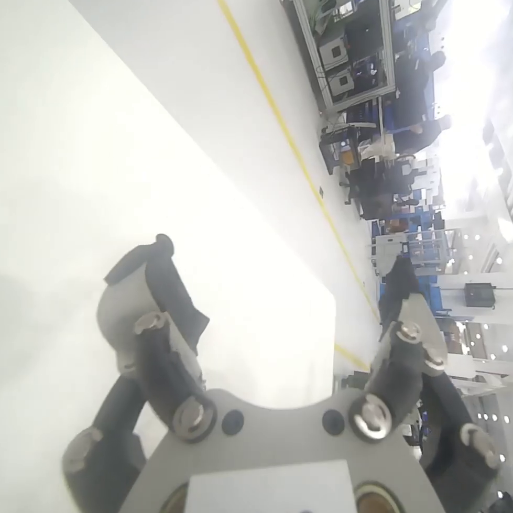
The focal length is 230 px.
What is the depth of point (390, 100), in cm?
293.2
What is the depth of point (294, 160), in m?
2.389
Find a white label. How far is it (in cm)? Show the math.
Location: (305, 499)
Endpoints: (187, 497), (353, 497)
Span in the image = 353 - 187 = 166 px
Physical span ≈ 3.3 cm
Distance from the camera = focal length × physical span / span in the image = 230 × 3.3 / 166 = 4.6 cm
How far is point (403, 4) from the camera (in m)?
2.601
